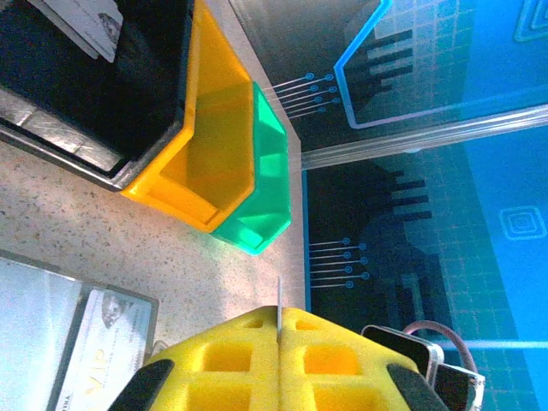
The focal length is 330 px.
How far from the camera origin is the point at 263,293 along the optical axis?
1.723 ft

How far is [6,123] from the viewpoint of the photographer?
16.5 centimetres

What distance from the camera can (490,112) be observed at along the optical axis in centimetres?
82.1

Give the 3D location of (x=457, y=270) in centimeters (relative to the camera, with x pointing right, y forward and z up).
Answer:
(40.7, 73.2, -14.4)

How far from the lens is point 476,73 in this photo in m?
0.716

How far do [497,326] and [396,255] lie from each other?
240 millimetres

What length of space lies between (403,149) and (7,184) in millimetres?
877

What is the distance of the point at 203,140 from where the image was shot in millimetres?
374

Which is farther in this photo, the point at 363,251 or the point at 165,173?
the point at 363,251

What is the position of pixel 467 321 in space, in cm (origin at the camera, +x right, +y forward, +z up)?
(40.0, 68.3, -24.1)

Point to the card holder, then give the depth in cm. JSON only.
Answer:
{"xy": [38, 318], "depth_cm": 19.3}

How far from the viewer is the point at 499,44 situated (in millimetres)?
652

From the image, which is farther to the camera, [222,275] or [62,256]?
[222,275]

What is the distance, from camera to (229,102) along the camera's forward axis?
0.379m

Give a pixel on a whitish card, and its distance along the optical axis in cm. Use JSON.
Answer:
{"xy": [104, 351], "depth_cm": 22.7}

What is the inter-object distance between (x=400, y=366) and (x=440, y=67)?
79.3 cm

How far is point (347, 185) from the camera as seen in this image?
92.4 centimetres

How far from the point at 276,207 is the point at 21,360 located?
0.316m

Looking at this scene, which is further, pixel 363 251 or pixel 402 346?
pixel 363 251
